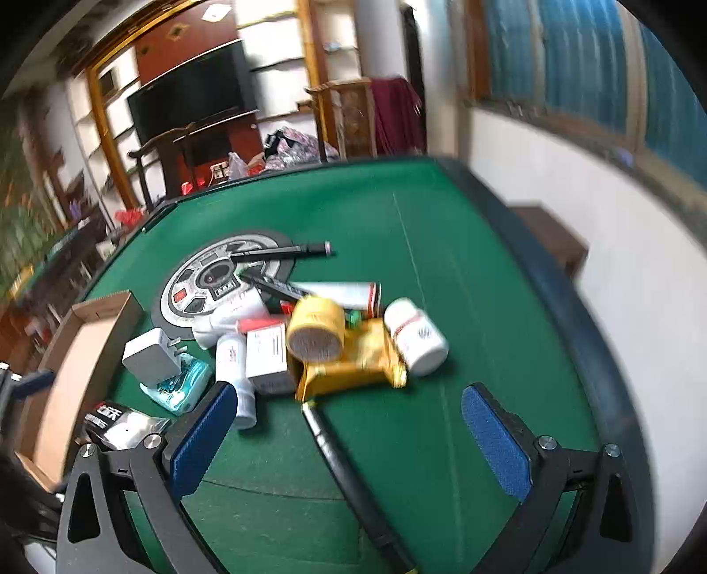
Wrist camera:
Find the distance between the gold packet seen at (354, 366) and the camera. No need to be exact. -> Around 188 millimeters.
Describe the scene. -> A gripper with two dark fingers reaches over a table with a cluster of small items on it, including bottles, packets, small boxes and markers. An open cardboard box sits on the left. Behind the table are wooden chairs, shelves and a large dark screen, with windows along the right.
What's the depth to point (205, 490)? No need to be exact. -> Around 150 millimeters.
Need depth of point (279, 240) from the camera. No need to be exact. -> Around 378 millimeters.
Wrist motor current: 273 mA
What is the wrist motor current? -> The wrist motor current is 273 mA.
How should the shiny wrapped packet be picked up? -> Grip it gently so the wrapper and its contents aren't crushed.
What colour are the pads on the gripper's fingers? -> Blue.
